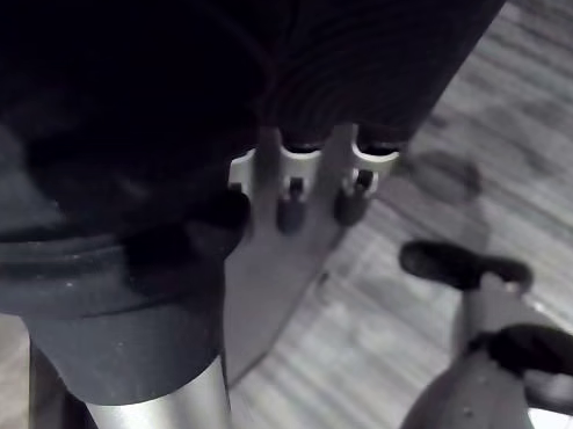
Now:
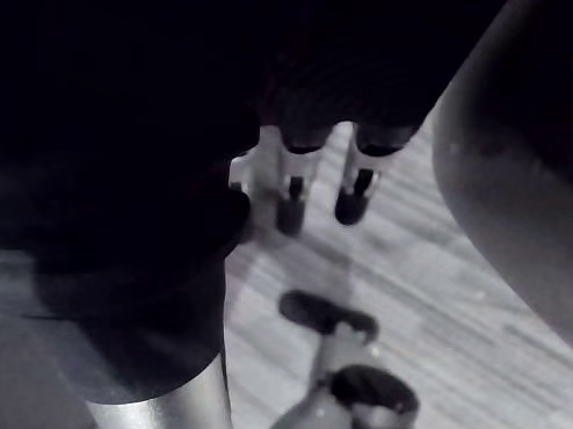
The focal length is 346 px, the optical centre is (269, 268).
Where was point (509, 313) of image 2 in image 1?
out of view
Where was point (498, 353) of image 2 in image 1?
out of view
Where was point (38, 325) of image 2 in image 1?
on the gripper
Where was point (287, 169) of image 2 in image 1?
on the gripper
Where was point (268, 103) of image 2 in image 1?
on the gripper
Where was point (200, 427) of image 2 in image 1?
on the gripper
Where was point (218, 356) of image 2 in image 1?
on the gripper
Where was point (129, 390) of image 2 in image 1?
on the gripper
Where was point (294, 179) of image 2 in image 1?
on the gripper
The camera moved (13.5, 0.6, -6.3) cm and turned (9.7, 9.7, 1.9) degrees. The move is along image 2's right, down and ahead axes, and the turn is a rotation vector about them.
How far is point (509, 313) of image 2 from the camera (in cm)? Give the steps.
Same point in image 1: out of view, so can't triangulate
Depth ~ 52.5 cm
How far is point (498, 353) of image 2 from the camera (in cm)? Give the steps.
Same point in image 1: out of view, so can't triangulate
Depth ~ 54.4 cm
